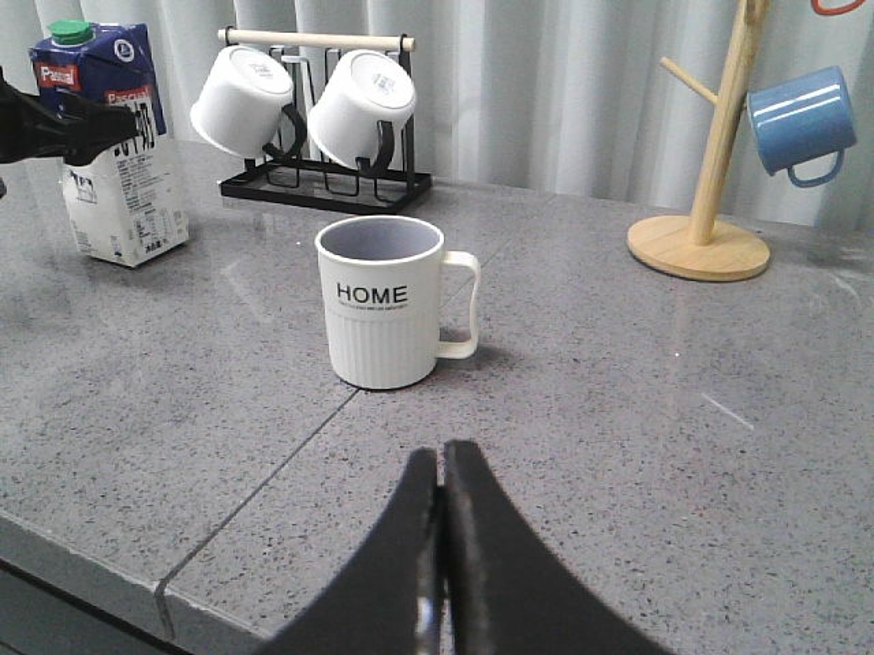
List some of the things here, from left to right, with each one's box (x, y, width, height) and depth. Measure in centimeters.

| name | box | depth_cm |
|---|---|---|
| white mug | [190, 45, 104, 113] | 69.9 |
| black metal dish rack | [220, 35, 212, 179] | 85.0 |
| white mug | [307, 49, 110, 122] | 65.1 |
| white mug | [315, 216, 166, 173] | 40.4 |
| wooden mug tree | [627, 0, 143, 281] | 63.5 |
| blue mug | [747, 67, 109, 121] | 53.5 |

